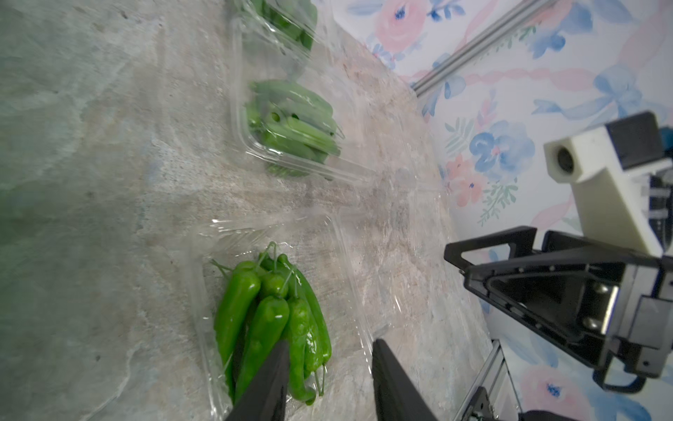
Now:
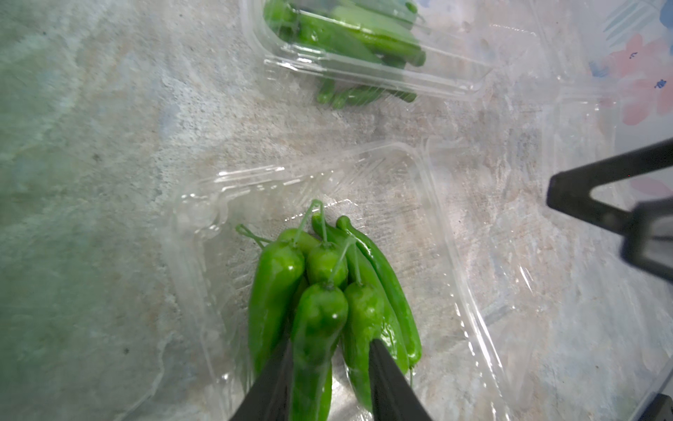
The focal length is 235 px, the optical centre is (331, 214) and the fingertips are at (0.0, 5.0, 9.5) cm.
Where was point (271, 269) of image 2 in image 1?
[239, 286]
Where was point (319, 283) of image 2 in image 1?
[272, 295]
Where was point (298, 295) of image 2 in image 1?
[254, 306]
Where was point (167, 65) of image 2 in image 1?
[156, 130]
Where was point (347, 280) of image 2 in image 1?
[287, 296]
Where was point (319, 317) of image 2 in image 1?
[273, 315]
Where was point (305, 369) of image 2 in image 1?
[258, 354]
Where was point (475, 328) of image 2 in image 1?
[368, 341]
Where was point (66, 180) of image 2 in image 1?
[60, 211]
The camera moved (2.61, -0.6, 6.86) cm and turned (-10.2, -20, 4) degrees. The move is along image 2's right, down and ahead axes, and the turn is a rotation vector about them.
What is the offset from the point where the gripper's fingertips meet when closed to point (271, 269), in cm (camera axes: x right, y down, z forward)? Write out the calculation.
Same point in image 1: (239, 286)
Lens distortion: small
With the camera's turn undone = (239, 286) rotated by (10.2, 20, -4) degrees = (330, 242)
Disparity in x = 330 − 271 = 59 px
Pixels from centre = 330 − 331 = -1 px
Depth = (focal length × move right − pixels from centre × move ahead) / disparity = (235 × 2.61 − (-1) × 6.86) / 59 = (613.35 − (-6.86)) / 59 = 620.21 / 59 = 10.5 cm
Right of the camera ≈ -2.7 cm
Down from the camera ≈ 2.3 cm
From the fingertips = (right, down, depth) − fingertips = (-2.7, 2.3, 10.5) − (0.0, 5.0, 9.5) = (-2.7, -2.7, 1.0) cm
Would closing now pinch that exact spot? no
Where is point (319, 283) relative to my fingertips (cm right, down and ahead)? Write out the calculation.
Same point in image 1: (272, 295)
Lens distortion: small
With the camera's turn undone = (272, 295) rotated by (10.2, 20, -4) degrees = (360, 250)
Disparity in x = 360 − 319 = 41 px
Pixels from centre = 360 − 331 = 29 px
Depth = (focal length × move right − pixels from centre × move ahead) / disparity = (235 × 2.61 − 29 × 6.86) / 41 = (613.35 − 198.94) / 41 = 414.41 / 41 = 10.1 cm
Right of the camera ≈ -0.5 cm
Down from the camera ≈ 2.8 cm
From the fingertips = (right, down, depth) − fingertips = (-0.5, 2.8, 10.1) − (0.0, 5.0, 9.5) = (-0.5, -2.2, 0.6) cm
Would closing now pinch that exact spot? no
